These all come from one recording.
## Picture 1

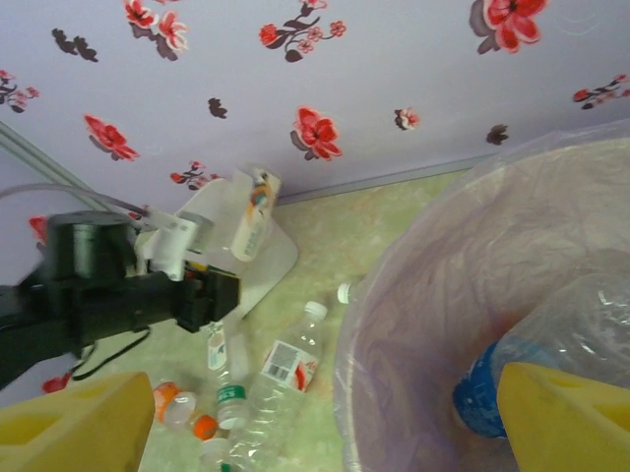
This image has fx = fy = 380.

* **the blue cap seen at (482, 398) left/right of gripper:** right
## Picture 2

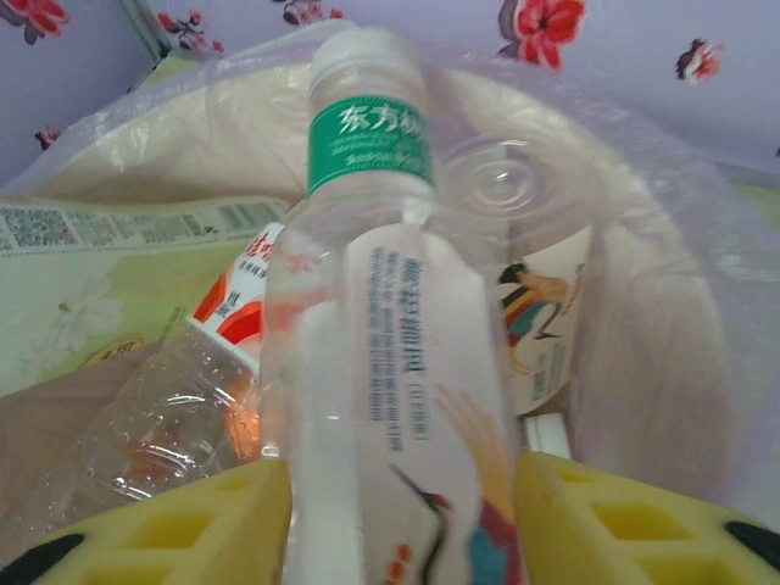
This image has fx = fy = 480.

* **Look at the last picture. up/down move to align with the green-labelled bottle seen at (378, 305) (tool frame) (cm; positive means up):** +2.3
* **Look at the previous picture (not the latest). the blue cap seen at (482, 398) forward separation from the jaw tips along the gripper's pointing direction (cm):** 12.7
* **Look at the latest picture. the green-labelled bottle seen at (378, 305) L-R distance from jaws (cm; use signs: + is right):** -0.5
